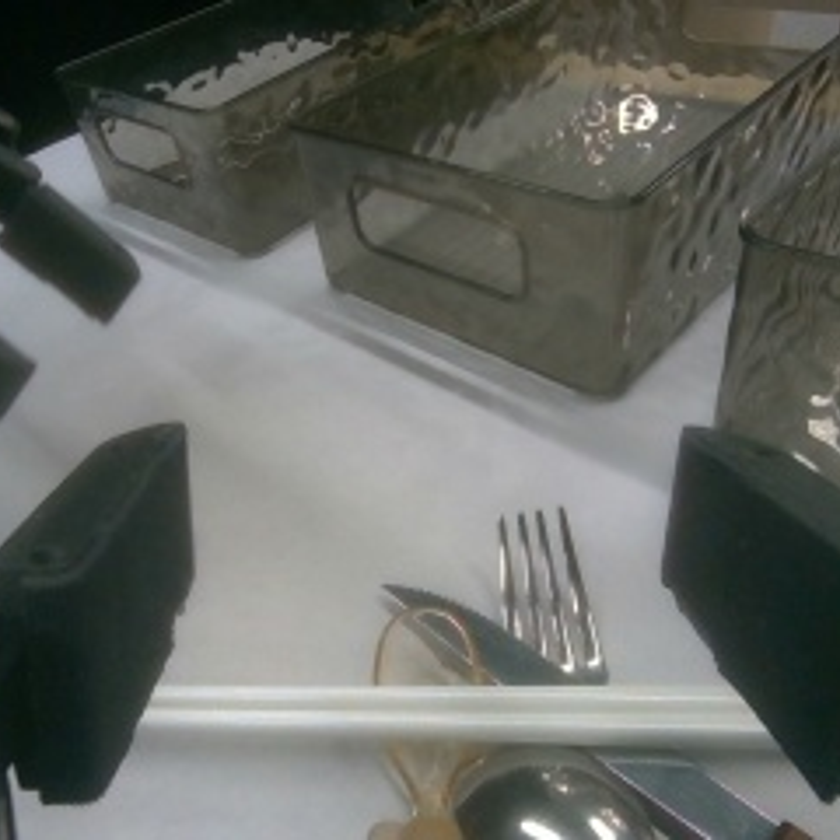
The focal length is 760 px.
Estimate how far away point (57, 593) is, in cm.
6.7
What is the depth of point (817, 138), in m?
0.30
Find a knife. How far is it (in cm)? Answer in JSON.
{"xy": [677, 789], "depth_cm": 16.5}
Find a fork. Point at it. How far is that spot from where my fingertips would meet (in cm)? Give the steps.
Where the fingertips would meet: at (420, 464), depth ~ 11.2 cm
Fork: at (547, 621), depth ~ 20.7 cm
Ahead = object depth - fingertip depth = 20.7 - 11.2 = 9.5 cm
Right of the fingertips ~ 4.2 cm
Down from the fingertips ~ 4.8 cm
Straight-line distance = sqrt(ahead**2 + right**2 + down**2) = sqrt(9.5**2 + 4.2**2 + 4.8**2) = 11.4 cm
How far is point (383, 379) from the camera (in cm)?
29.7
